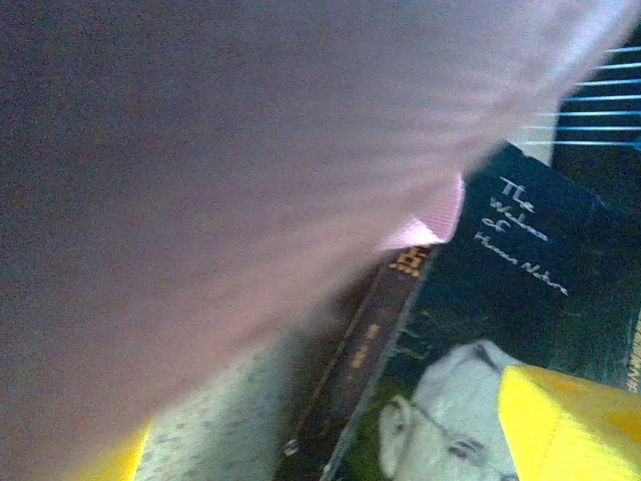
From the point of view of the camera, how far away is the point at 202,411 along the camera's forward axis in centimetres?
11.0

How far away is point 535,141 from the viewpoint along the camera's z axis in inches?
16.41

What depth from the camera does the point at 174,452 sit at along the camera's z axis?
105 mm

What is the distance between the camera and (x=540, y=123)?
42.1 centimetres

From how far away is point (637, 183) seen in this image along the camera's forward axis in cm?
47.9

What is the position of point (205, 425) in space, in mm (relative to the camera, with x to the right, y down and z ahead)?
(-33, 54, 112)

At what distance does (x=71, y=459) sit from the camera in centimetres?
6.6

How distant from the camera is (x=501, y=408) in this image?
9.3cm

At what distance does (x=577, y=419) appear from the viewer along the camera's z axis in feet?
0.216

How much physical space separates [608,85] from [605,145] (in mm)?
75

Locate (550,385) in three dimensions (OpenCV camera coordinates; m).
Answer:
(0.046, 0.029, 0.077)

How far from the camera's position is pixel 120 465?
0.080m

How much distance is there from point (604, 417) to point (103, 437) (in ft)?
0.299

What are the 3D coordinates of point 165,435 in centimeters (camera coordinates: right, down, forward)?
(-4.1, 5.1, 10.2)
